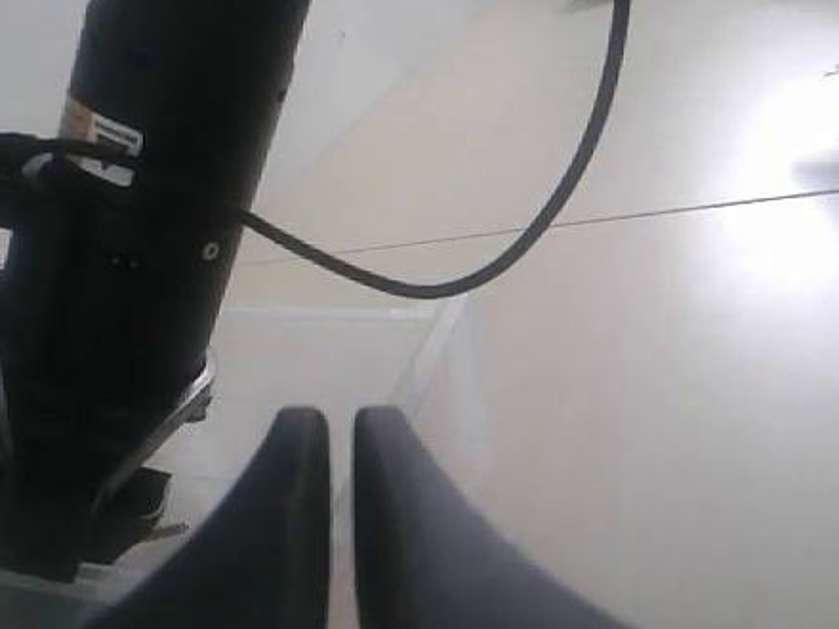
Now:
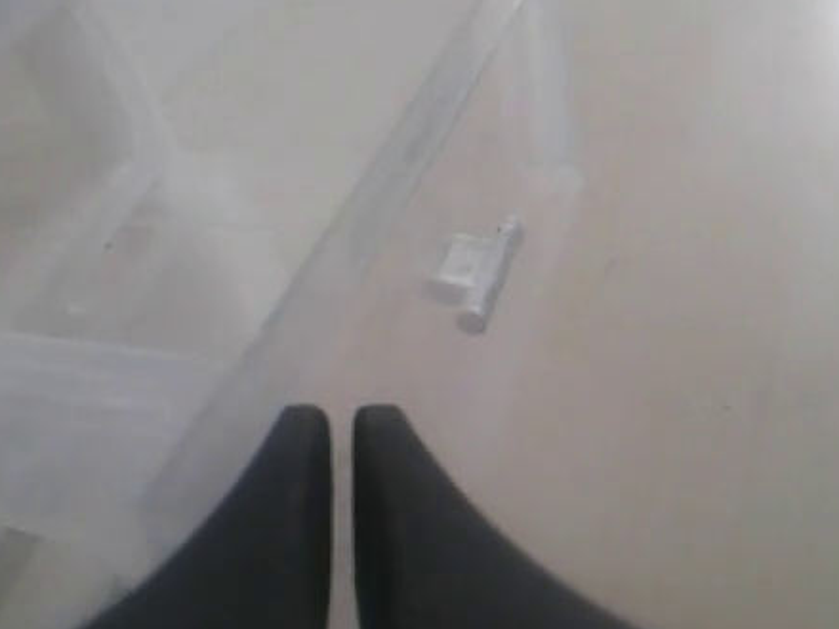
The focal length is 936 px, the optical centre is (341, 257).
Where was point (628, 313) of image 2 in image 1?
hidden
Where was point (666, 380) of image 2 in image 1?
hidden
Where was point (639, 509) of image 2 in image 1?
out of view
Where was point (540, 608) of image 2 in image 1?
on the gripper
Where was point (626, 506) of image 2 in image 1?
out of view
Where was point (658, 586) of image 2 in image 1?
out of view
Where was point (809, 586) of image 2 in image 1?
out of view
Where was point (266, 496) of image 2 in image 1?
on the gripper
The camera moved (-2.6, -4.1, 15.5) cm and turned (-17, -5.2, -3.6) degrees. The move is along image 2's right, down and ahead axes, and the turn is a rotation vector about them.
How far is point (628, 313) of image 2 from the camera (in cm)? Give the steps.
In image 1: hidden, so can't triangulate
Depth ≈ 40.1 cm
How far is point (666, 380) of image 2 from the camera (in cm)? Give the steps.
In image 1: hidden, so can't triangulate
Depth ≈ 36.8 cm
